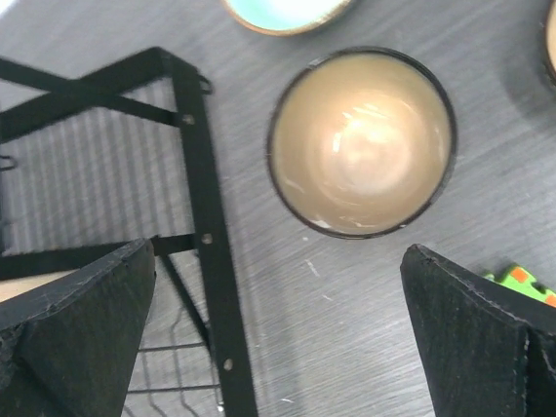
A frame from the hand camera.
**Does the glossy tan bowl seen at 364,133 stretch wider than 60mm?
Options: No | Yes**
Yes

